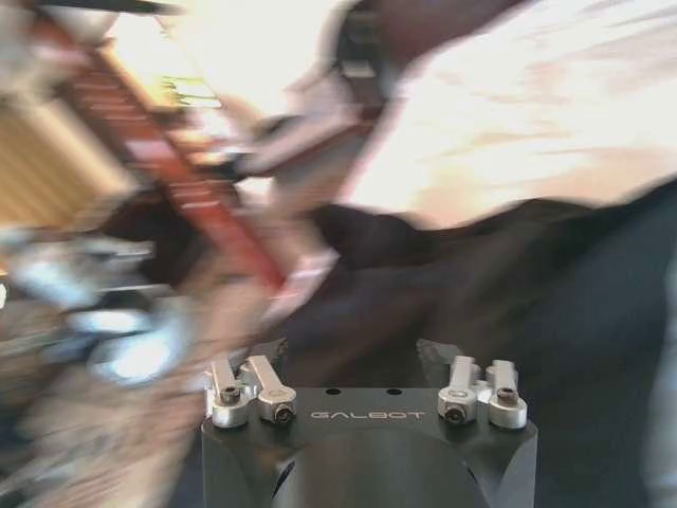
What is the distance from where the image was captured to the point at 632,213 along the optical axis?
0.446m

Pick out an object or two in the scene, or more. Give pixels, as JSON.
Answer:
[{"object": "dark coat", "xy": [507, 286]}]
